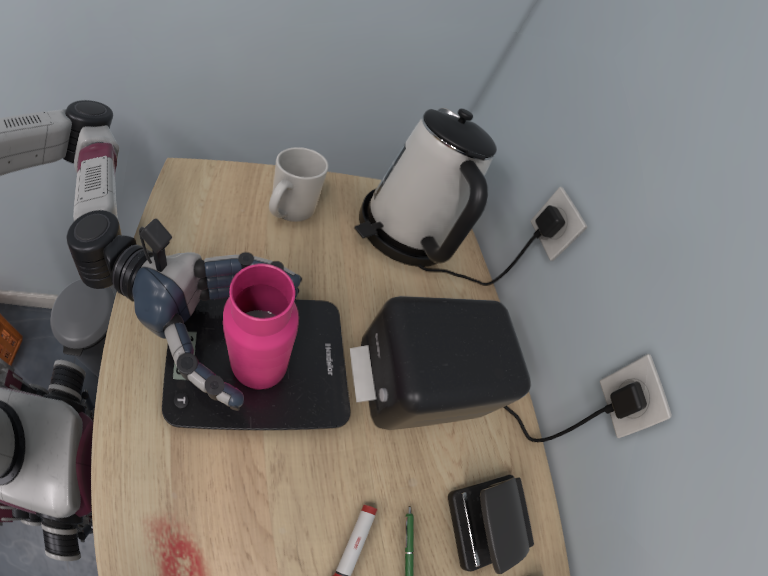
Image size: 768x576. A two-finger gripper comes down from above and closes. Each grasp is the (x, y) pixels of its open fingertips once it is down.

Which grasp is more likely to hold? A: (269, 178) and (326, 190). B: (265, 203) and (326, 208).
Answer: A

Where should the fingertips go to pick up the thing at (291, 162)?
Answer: [[269, 179], [327, 187]]

